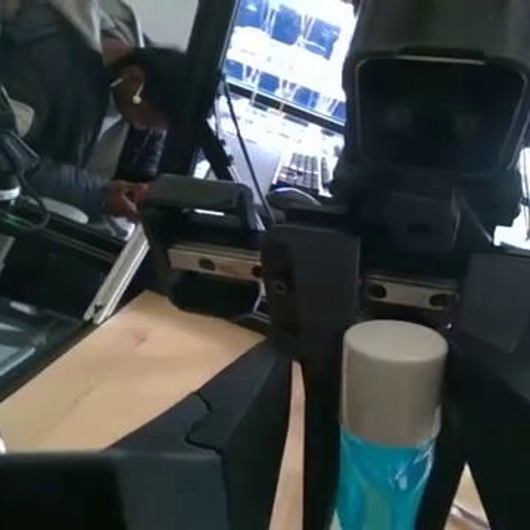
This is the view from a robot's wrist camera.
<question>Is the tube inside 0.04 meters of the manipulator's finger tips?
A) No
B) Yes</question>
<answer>B</answer>
